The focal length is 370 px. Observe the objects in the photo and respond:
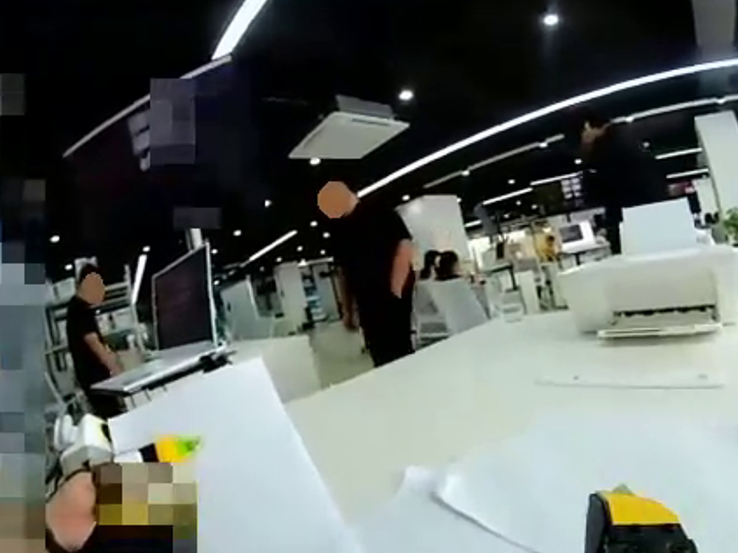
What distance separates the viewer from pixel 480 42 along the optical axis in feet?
8.776

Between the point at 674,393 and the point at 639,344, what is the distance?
0.249 metres

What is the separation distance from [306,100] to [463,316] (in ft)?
8.151

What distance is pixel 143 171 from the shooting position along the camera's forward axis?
0.806 m

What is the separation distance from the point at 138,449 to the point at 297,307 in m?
4.992

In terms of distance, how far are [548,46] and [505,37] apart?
0.482 meters

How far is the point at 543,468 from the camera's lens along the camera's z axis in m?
0.274

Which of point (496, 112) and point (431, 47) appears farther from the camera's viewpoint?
point (496, 112)

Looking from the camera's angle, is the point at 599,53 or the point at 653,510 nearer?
the point at 653,510

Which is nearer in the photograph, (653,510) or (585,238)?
(653,510)

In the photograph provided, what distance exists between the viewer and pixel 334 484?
0.346m

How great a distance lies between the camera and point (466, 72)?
3145mm

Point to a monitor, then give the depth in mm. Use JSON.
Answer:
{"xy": [187, 306], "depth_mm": 826}

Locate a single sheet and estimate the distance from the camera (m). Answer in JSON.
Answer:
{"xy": [632, 379], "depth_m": 0.397}

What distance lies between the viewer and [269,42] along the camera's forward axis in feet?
7.508

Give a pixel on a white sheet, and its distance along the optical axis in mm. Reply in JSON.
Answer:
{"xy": [239, 510], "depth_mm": 269}

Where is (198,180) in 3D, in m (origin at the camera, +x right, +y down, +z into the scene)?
(-0.420, -0.248, 0.819)

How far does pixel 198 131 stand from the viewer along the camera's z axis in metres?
0.791

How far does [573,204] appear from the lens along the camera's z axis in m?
2.914

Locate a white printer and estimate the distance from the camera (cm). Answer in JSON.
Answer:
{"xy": [651, 295], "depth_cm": 59.5}

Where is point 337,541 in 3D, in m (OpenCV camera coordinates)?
(-0.029, 0.213, 0.241)
